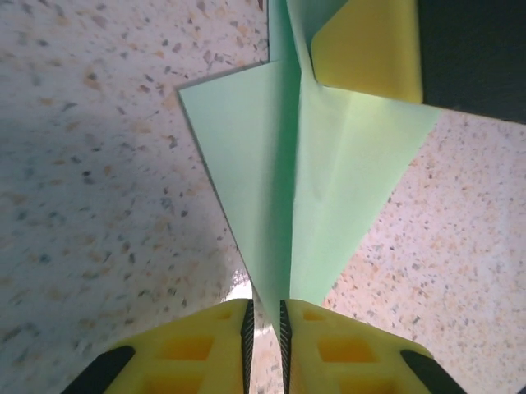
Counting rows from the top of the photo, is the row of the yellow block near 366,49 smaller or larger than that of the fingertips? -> smaller
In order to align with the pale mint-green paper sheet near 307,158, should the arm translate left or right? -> right
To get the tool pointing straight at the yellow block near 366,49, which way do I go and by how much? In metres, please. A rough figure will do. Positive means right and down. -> [+0.03, -0.07]
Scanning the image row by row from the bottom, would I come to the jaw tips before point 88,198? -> yes
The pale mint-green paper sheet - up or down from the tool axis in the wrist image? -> up
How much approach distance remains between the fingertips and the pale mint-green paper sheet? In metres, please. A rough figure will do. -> 0.04
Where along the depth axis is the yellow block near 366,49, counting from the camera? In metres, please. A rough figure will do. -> 0.08
